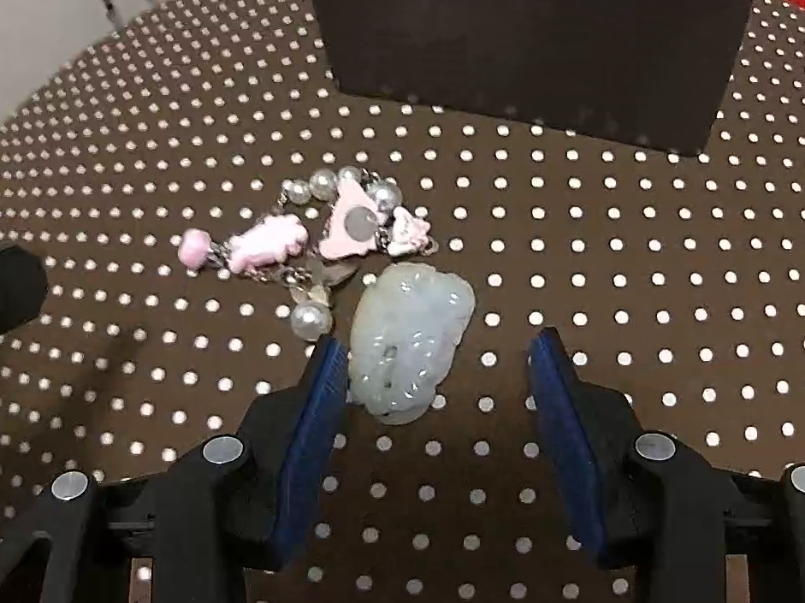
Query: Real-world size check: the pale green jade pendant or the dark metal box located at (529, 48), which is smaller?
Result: The pale green jade pendant
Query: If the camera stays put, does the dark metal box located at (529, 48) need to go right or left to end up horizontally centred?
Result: Left
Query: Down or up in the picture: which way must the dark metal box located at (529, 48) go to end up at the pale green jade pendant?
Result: Down
